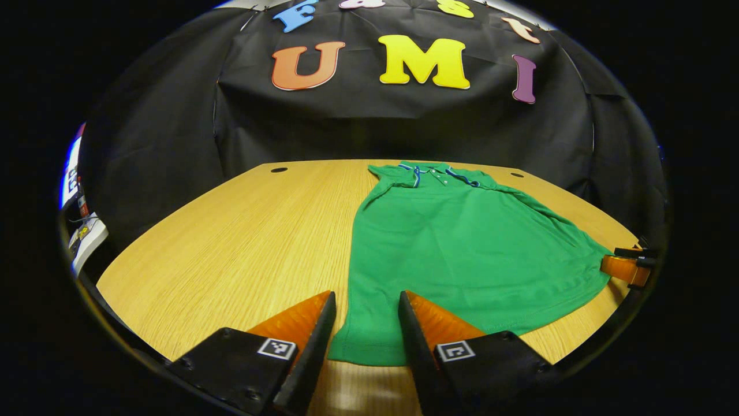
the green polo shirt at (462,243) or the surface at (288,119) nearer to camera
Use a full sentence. Between the surface at (288,119) and the green polo shirt at (462,243), the nearer to the camera turns out to be the green polo shirt at (462,243).
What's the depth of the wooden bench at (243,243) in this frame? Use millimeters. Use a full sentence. The wooden bench at (243,243) is at a depth of 199 mm.
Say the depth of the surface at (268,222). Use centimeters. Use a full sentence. From where the picture was taken, the surface at (268,222) is about 24.9 cm away.
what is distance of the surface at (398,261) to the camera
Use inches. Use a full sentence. Relative to the camera, the surface at (398,261) sits at a depth of 7.3 in.
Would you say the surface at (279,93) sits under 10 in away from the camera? no
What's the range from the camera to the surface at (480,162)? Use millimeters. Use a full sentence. In this image, the depth of the surface at (480,162) is roughly 673 mm.
